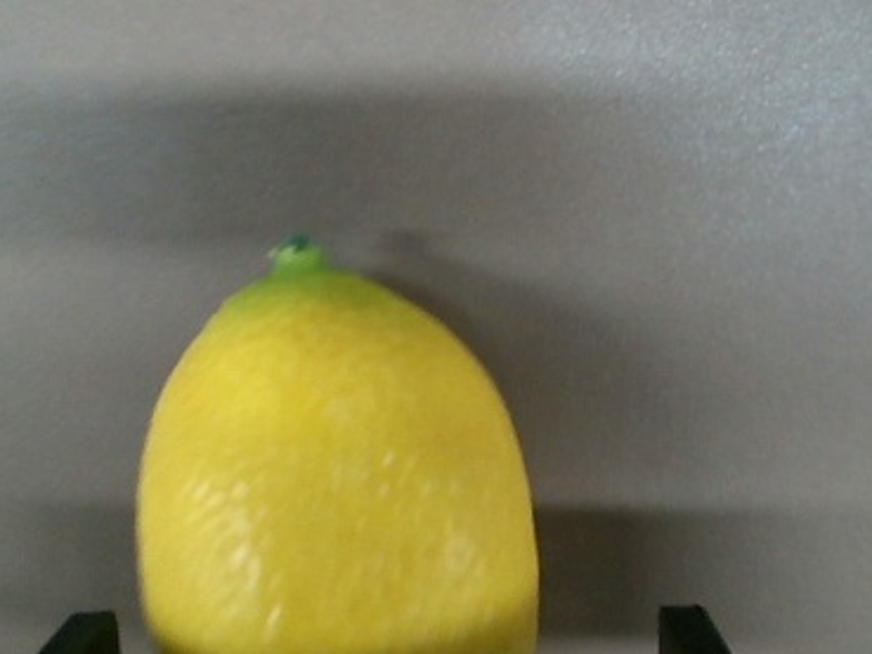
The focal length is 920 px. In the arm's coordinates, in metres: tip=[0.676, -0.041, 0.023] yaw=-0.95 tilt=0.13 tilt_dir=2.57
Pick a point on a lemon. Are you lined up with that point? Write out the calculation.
Lemon: at (341, 534)
Going straight down, the gripper lands at: (392, 621)
Error right in the picture ≈ -0.002 m
Error up in the picture ≈ 0.030 m
Picture right, in the arm's axes = (cos(yaw), sin(yaw)) = (cos(-0.95), sin(-0.95)) = (0.582, -0.813)
Picture up, in the arm's axes = (-sin(yaw), cos(yaw)) = (0.813, 0.582)
Move = error right × picture right + error up × picture up = -0.002 × (0.582, -0.813) + 0.030 × (0.813, 0.582) = (0.023, 0.019) m
New position = tip + move = (0.676, -0.041) + (0.023, 0.019) = (0.699, -0.022) m
Distance to move = √(0.023² + 0.019²) = 0.030 m
Lined up (within 0.02 m)? 0.030 ≥ 0.02, so no
